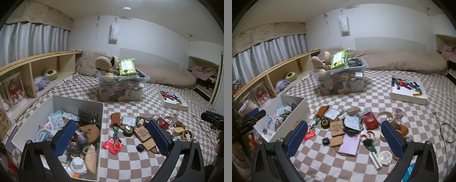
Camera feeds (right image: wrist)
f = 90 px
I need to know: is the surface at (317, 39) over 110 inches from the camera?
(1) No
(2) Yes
1
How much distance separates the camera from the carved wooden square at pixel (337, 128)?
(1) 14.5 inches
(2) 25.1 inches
1
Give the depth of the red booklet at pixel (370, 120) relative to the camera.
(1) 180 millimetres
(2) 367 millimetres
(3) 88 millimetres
2
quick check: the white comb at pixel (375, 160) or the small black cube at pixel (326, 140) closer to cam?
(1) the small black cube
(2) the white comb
2
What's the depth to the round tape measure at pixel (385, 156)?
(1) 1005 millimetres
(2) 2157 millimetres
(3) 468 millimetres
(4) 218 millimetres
4
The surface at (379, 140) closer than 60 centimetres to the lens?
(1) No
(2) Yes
2
